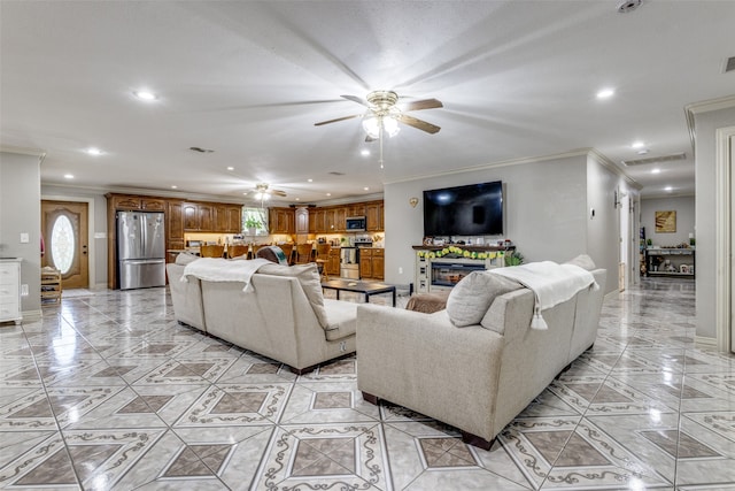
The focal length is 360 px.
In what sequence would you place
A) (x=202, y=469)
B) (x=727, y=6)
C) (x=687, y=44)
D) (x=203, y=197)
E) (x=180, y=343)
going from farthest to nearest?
(x=203, y=197), (x=180, y=343), (x=687, y=44), (x=727, y=6), (x=202, y=469)

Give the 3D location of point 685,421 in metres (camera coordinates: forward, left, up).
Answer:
(2.06, -1.81, -1.00)

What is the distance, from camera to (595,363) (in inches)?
119

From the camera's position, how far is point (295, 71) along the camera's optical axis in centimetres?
271

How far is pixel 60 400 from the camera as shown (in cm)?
238

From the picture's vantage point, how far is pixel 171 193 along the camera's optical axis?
8.86m

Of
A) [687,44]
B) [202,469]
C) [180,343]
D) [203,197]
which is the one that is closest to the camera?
[202,469]

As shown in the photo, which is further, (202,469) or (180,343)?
(180,343)

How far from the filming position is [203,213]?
9.32 m

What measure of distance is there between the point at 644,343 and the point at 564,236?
207 cm

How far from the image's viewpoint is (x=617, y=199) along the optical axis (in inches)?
260

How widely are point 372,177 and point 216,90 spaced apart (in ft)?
14.6

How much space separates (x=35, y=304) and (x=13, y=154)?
2.02 m

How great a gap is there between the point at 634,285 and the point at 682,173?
2467 millimetres

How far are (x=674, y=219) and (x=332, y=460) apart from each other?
1257 cm

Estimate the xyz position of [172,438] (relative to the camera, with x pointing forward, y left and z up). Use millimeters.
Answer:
(1910, 1027, -1018)

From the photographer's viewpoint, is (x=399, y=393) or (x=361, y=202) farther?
(x=361, y=202)

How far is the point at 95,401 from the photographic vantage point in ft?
7.74

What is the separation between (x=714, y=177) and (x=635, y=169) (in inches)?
146

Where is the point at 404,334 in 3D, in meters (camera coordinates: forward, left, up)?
(2.02, -0.21, -0.49)

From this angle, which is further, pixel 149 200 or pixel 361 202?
pixel 361 202

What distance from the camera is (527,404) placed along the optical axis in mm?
2102

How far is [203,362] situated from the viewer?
122 inches
